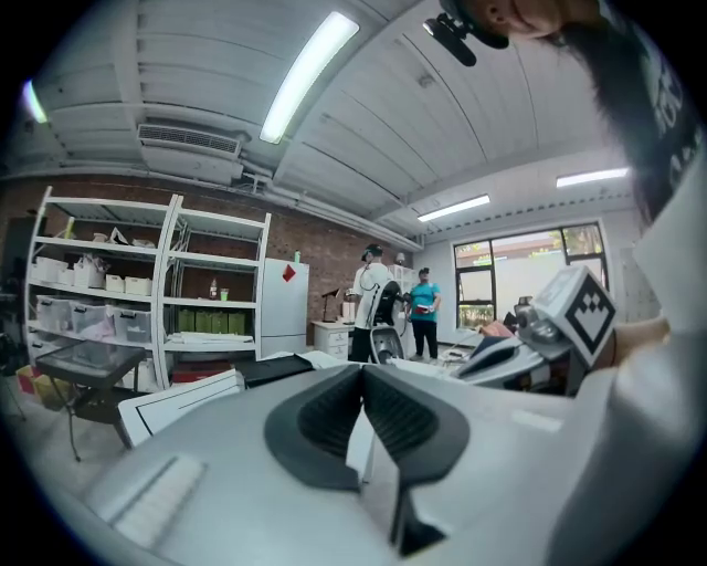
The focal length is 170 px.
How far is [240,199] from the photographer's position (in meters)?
2.022

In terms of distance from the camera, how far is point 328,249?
2.974 metres

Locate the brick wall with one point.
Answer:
[194,244]

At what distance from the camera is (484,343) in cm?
114.2

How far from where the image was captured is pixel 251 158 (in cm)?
175.0

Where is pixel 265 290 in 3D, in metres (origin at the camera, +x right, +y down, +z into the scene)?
(-0.993, 0.074, 1.664)

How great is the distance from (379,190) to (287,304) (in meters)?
2.171

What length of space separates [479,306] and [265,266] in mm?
4621

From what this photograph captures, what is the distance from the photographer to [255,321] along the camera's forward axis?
1.541 m

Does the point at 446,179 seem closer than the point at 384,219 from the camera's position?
Yes

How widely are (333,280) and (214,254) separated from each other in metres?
1.896

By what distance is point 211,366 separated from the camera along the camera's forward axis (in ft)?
4.669

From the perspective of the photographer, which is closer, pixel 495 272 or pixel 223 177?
pixel 223 177

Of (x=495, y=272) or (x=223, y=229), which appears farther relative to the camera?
(x=495, y=272)

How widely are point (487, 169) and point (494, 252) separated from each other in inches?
100.26

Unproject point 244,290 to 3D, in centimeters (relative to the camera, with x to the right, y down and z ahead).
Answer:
(-154.6, 9.4, 202.5)

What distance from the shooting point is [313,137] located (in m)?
1.561

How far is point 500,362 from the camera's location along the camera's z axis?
155 millimetres
